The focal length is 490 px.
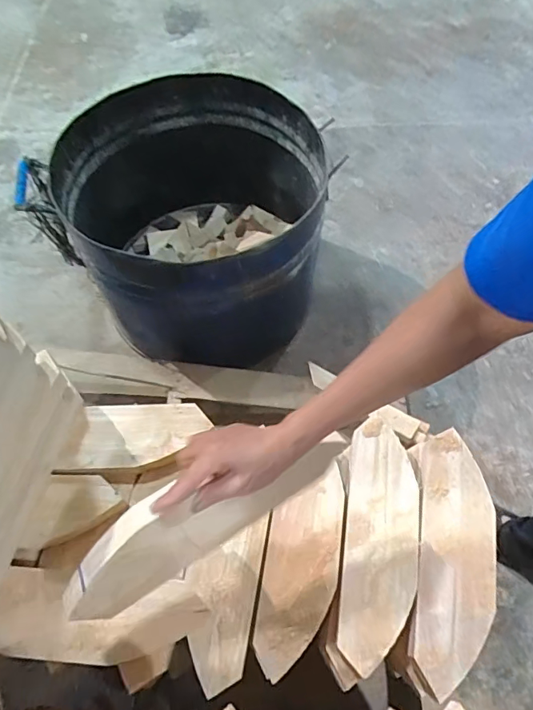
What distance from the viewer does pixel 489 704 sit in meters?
0.862

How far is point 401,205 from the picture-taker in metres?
1.514

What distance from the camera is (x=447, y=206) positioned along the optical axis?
4.950 feet

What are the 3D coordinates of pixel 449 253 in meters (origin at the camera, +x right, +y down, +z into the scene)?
(0.520, -0.290, 1.387)

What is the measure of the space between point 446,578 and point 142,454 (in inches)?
16.84

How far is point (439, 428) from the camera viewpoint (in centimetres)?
113.1

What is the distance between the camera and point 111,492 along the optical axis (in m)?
0.648

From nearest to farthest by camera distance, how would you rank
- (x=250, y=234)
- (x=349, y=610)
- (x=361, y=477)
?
1. (x=349, y=610)
2. (x=361, y=477)
3. (x=250, y=234)

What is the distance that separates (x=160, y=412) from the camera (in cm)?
70.0

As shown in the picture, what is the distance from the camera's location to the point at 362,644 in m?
0.581

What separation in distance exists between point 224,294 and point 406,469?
0.475 meters

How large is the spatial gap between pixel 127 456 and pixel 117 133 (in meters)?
0.836

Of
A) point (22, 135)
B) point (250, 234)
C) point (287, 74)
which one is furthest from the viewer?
point (287, 74)

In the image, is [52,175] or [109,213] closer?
[52,175]

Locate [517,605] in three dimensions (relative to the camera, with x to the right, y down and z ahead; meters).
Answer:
(0.482, 0.482, 0.938)

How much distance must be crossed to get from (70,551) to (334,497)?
0.372m

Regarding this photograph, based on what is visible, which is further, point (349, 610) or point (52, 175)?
point (52, 175)

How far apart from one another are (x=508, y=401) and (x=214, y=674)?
883 mm

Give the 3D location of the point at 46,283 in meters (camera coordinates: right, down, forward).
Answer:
(-0.599, -0.194, 1.325)

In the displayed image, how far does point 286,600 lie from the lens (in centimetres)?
60.5

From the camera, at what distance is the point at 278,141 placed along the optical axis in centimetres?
121.8

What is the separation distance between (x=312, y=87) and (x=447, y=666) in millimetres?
1858

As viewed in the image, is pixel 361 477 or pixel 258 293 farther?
pixel 258 293
